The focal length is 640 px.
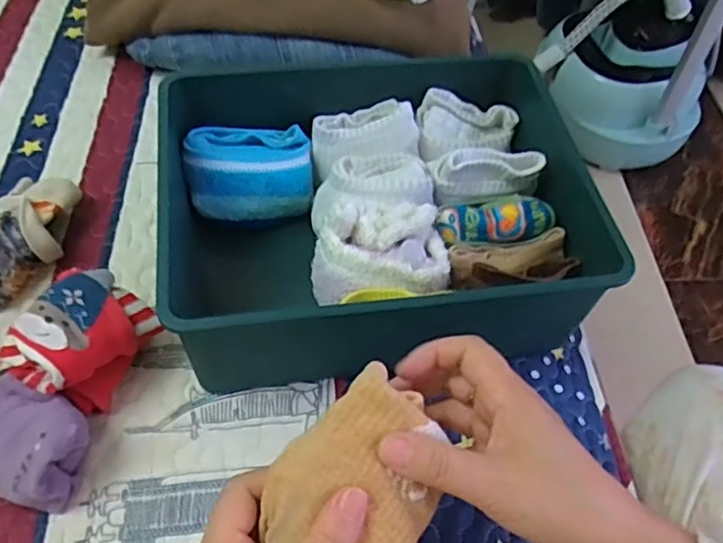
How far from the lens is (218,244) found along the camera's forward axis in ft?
1.812

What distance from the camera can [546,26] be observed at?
4.827 feet

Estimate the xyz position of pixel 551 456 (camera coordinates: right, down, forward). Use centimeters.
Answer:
(8.7, 8.5, 29.3)

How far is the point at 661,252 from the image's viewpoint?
1143 millimetres

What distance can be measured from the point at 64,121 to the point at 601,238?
50.3 centimetres

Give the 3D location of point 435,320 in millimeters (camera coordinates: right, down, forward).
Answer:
(52, 35, 451)

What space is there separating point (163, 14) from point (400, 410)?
0.508 meters

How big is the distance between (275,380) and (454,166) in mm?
207

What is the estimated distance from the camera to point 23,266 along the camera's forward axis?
497 millimetres

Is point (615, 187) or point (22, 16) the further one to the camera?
point (615, 187)

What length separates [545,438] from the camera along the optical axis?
300 millimetres

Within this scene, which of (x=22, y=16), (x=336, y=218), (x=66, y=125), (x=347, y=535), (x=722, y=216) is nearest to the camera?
(x=347, y=535)

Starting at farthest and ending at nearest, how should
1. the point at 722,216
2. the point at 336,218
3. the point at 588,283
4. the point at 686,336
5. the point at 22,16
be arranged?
1. the point at 722,216
2. the point at 686,336
3. the point at 22,16
4. the point at 336,218
5. the point at 588,283

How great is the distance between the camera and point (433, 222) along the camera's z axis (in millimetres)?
482

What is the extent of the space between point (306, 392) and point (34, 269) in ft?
0.785

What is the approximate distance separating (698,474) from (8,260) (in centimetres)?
52.8

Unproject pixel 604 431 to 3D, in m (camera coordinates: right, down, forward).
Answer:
(0.183, 0.121, 0.482)

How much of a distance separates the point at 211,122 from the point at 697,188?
3.514 ft

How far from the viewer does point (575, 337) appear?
1.778 ft

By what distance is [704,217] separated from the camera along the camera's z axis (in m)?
1.196

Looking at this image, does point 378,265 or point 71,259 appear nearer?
point 378,265

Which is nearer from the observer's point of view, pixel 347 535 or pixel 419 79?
pixel 347 535

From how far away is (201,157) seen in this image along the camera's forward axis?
0.508 m
